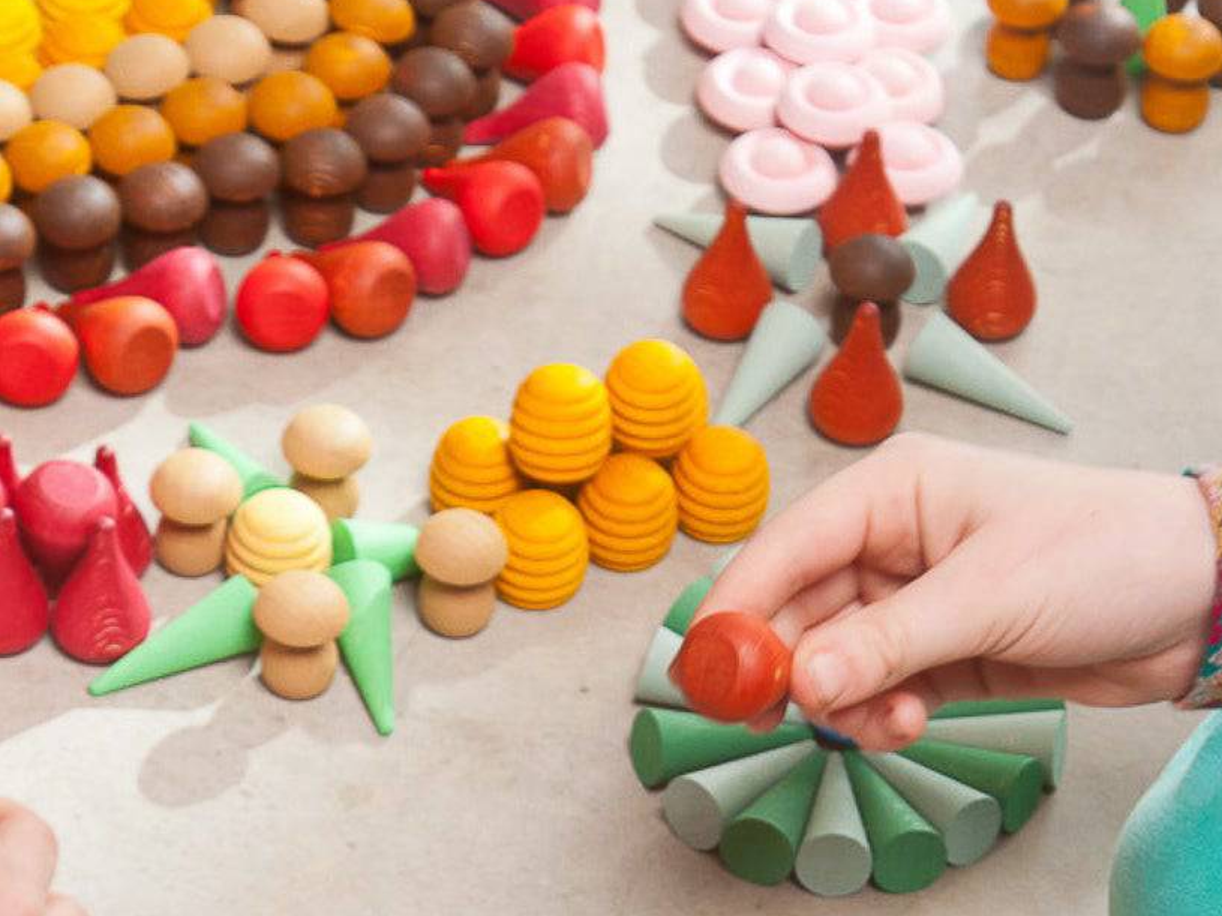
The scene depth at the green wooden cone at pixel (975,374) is 1105 mm.
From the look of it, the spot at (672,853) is 1008 mm from the camera.
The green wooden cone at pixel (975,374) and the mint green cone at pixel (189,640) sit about 222 mm from each other.
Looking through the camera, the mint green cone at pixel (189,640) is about 1024 mm away.
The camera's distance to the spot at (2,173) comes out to 1099 mm.
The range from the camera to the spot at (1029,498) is 892 mm.
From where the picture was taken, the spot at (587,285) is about 1131 mm away.
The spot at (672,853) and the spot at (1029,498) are 153 mm apart.
